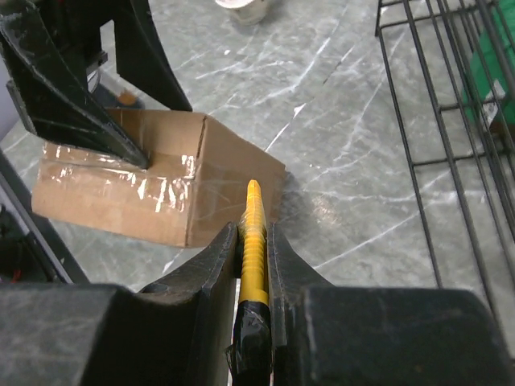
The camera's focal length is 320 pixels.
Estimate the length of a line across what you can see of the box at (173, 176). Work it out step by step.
Actual span ≈ 26.1 cm
Edges: (44, 154), (281, 195)
Span in pixels = √((281 - 44)² + (195 - 154)²) = 241 px
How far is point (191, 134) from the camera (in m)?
0.236
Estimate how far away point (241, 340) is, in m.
0.081
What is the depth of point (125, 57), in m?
0.257
